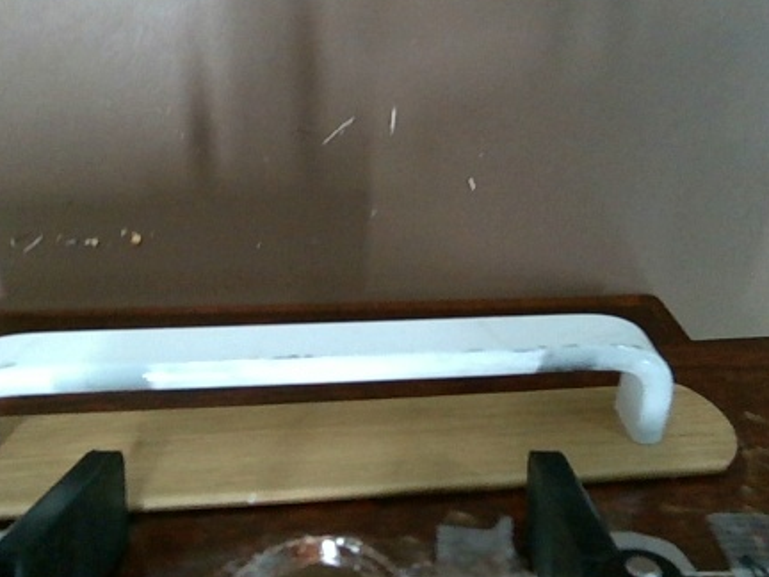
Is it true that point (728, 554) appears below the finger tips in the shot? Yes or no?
yes
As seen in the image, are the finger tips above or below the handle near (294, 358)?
below
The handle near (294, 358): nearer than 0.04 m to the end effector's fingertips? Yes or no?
yes
